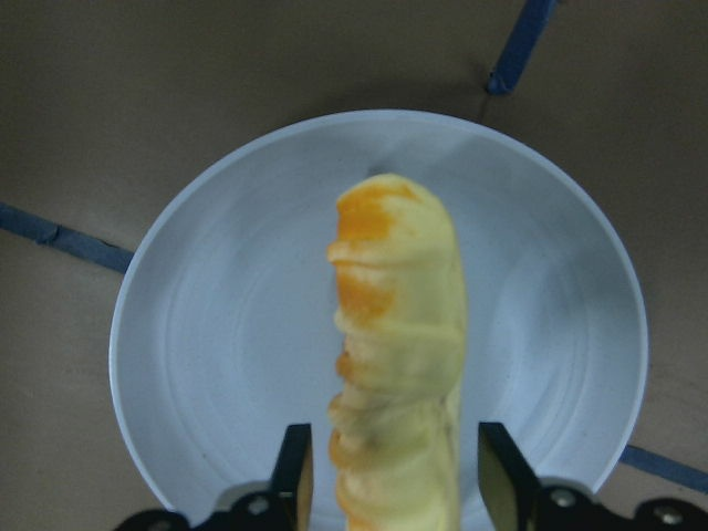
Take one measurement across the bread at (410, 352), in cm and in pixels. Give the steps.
True size ≈ 3.9 cm
Edge pixels: (341, 352), (464, 352)
Size in the image = 464 - 341 = 123 px
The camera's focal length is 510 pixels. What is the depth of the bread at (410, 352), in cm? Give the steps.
Distance = focal length × true size / size in the image = 510 × 3.9 / 123 = 16.2 cm
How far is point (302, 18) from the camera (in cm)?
18.3
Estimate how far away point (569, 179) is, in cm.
17.7
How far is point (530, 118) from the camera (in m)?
0.19
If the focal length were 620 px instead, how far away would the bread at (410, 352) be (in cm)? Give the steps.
Distance = focal length × true size / size in the image = 620 × 3.9 / 123 = 19.7 cm
